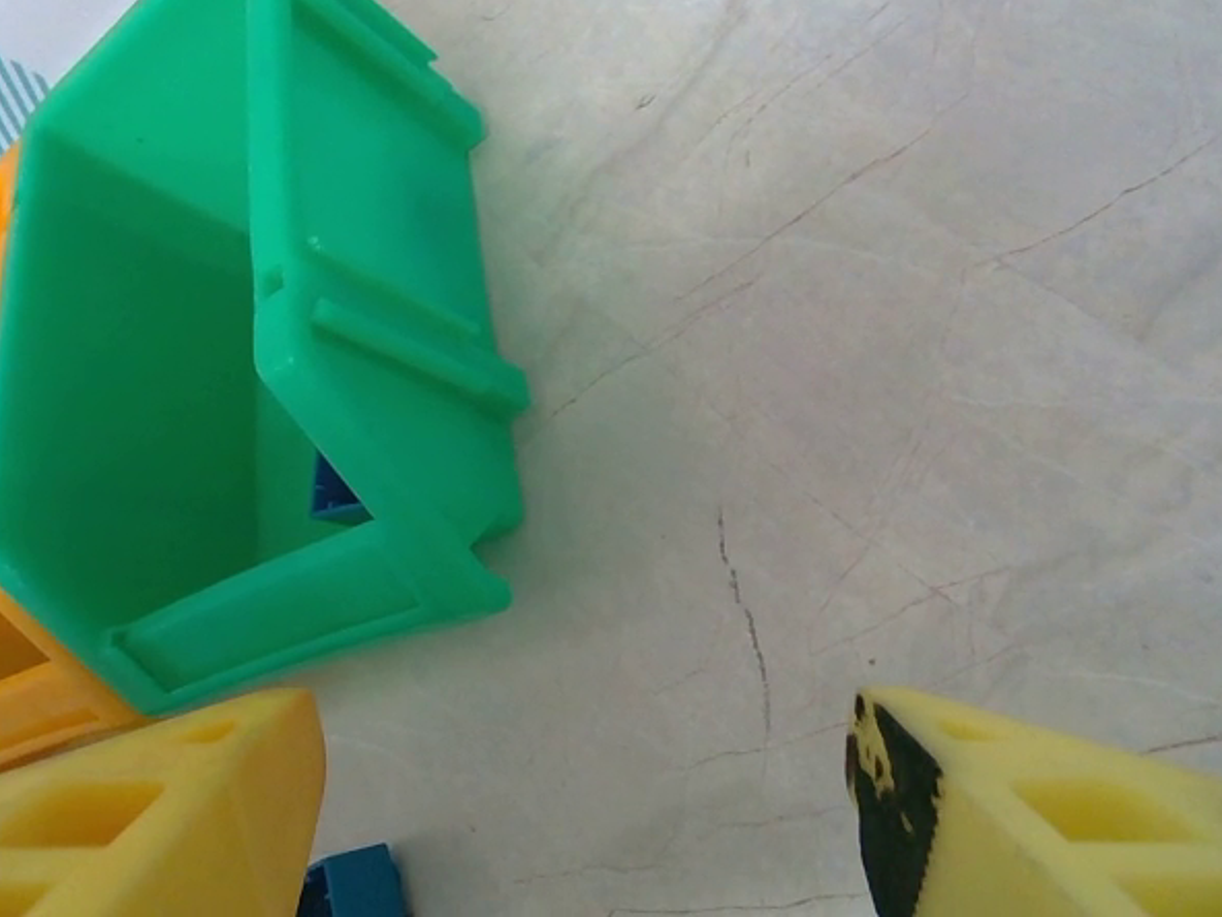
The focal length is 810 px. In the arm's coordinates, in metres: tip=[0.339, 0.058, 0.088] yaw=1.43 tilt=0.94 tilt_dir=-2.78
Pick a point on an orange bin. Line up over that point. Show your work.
Orange bin: at (5, 694)
Where the gripper would land: (808, 715)
Offset right in the picture ≈ -0.224 m
Offset up in the picture ≈ 0.006 m
Picture right, in the arm's axes = (cos(yaw), sin(yaw)) = (cos(1.43), sin(1.43)) = (0.140, 0.990)
Picture up, in the arm's axes = (-sin(yaw), cos(yaw)) = (-0.990, 0.140)
Move = offset right × picture right + offset up × picture up = -0.224 × (0.140, 0.990) + 0.006 × (-0.990, 0.140) = (-0.037, -0.221) m
New position = tip + move = (0.339, 0.058) + (-0.037, -0.221) = (0.302, -0.163) m
Length of the move = √((-0.037)² + (-0.221)²) = 0.224 m
Lined up before the move (within 0.02 m)? 0.224 ≥ 0.02, so no
